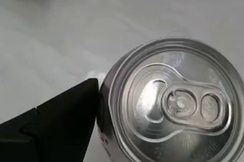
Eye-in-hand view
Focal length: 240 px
The gap between the jaw tips and the silver-topped beverage can at (x=174, y=107) is about 2 cm.
